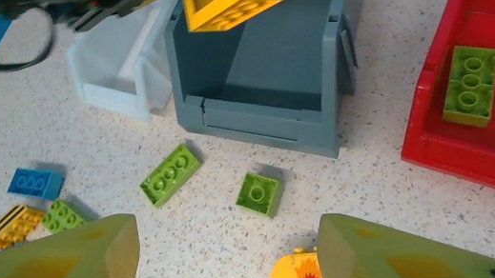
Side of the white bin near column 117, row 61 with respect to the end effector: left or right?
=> Left.
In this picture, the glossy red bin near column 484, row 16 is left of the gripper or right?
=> Right.
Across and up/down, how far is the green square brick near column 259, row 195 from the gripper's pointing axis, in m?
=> 0.032 m to the right; 0.158 m down.
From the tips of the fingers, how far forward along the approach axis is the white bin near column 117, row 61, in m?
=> ~0.399 m.
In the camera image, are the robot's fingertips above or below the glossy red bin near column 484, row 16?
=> Below.
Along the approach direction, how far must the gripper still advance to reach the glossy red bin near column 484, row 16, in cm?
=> ~27.2 cm.
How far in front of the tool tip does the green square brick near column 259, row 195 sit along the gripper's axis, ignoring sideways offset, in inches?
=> ~7.6 in.
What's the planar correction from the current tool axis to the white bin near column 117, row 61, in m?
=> 0.142 m to the left; 0.109 m down.
